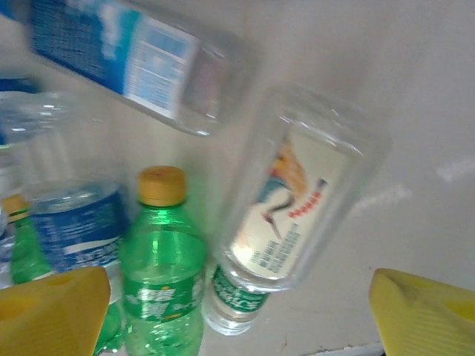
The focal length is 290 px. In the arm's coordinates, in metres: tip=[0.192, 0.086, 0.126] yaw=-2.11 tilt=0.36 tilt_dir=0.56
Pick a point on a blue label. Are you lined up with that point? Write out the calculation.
Blue label: pixel (79, 237)
Spot straight below the gripper: (271, 222)
Error right in the picture ≈ -0.127 m
Error up in the picture ≈ -0.033 m
Picture right, in the arm's axes = (cos(yaw), sin(yaw)) = (cos(-2.11), sin(-2.11)) = (-0.513, -0.858)
Picture up, in the arm's axes = (-sin(yaw), cos(yaw)) = (0.858, -0.513)
Move = error right × picture right + error up × picture up = -0.127 × (-0.513, -0.858) + (-0.033) × (0.858, -0.513) = (0.037, 0.126) m
New position = tip + move = (0.192, 0.086) + (0.037, 0.126) = (0.229, 0.212) m
Length of the move = √(0.037² + 0.126²) = 0.131 m
Lined up (within 0.02 m)? 0.131 ≥ 0.02, so no
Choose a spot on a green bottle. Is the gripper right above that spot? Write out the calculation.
Green bottle: pixel (162, 250)
Spot straight below the gripper: (271, 222)
Error right in the picture ≈ -0.069 m
Error up in the picture ≈ -0.034 m
Picture right, in the arm's axes = (cos(yaw), sin(yaw)) = (cos(-2.11), sin(-2.11)) = (-0.513, -0.858)
Picture up, in the arm's axes = (-sin(yaw), cos(yaw)) = (0.858, -0.513)
Move = error right × picture right + error up × picture up = -0.069 × (-0.513, -0.858) + (-0.034) × (0.858, -0.513) = (0.006, 0.077) m
New position = tip + move = (0.192, 0.086) + (0.006, 0.077) = (0.198, 0.163) m
Length of the move = √(0.006² + 0.077²) = 0.077 m
Lined up (within 0.02 m)? 0.077 ≥ 0.02, so no
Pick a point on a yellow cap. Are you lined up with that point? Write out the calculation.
Yellow cap: pixel (162, 185)
Spot straight below the gripper: (271, 222)
Error right in the picture ≈ -0.069 m
Error up in the picture ≈ 0.005 m
Picture right, in the arm's axes = (cos(yaw), sin(yaw)) = (cos(-2.11), sin(-2.11)) = (-0.513, -0.858)
Picture up, in the arm's axes = (-sin(yaw), cos(yaw)) = (0.858, -0.513)
Move = error right × picture right + error up × picture up = -0.069 × (-0.513, -0.858) + 0.005 × (0.858, -0.513) = (0.040, 0.057) m
New position = tip + move = (0.192, 0.086) + (0.040, 0.057) = (0.232, 0.143) m
Length of the move = √(0.040² + 0.057²) = 0.070 m
Lined up (within 0.02 m)? 0.070 ≥ 0.02, so no
